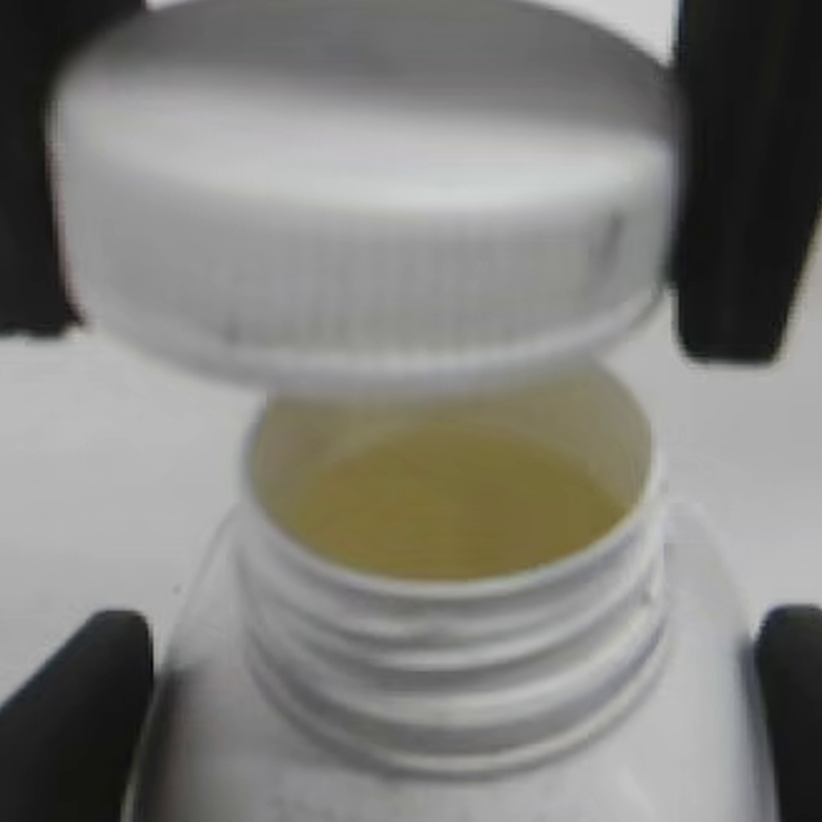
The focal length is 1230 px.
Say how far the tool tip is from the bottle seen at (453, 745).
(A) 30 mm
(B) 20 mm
(A) 30 mm
